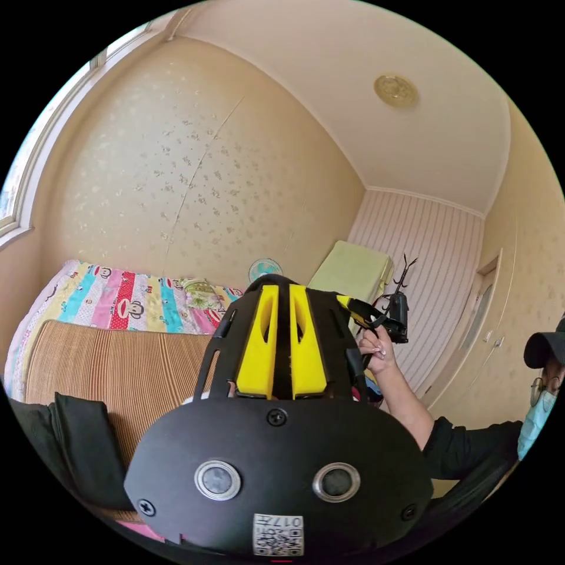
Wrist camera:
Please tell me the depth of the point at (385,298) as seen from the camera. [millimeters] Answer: Looks like 2189 mm.
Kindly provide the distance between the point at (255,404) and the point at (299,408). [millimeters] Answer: About 16 mm, straight-line.
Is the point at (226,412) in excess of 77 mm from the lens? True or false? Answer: false
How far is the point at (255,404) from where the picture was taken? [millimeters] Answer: The depth is 50 mm.
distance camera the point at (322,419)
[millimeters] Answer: I'd say 46 mm.
